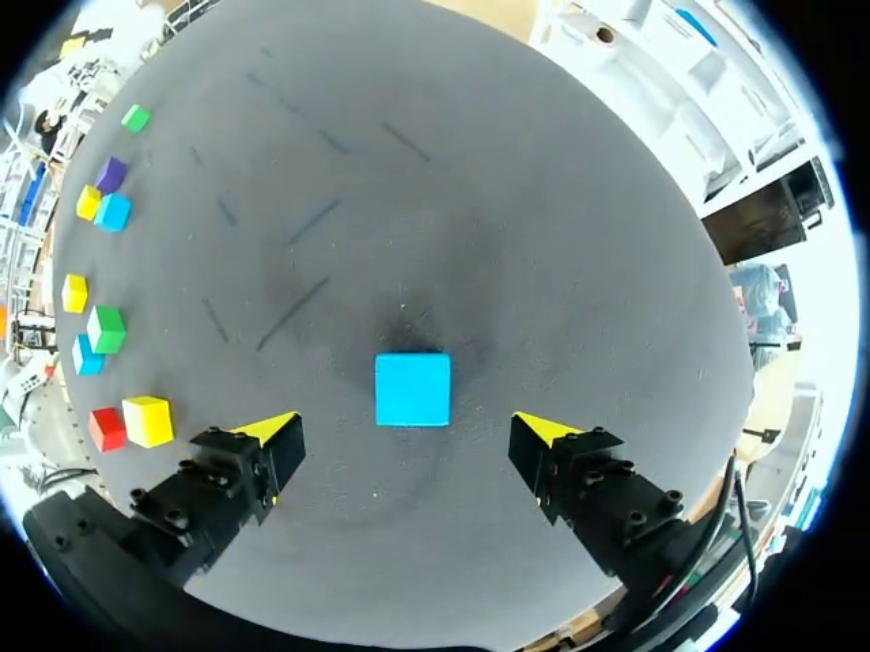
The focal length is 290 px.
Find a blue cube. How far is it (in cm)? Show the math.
Position in the image: (412, 381)
Edge pixels: (375, 390), (449, 390)
Span in pixels = 449 - 375 = 74 px
Physical span ≈ 2.9 cm
Distance from the camera = focal length × physical span / span in pixels = 290 × 2.9 / 74 = 11.4 cm
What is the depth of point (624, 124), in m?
0.155
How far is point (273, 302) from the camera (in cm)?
14.8
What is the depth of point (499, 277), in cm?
14.7
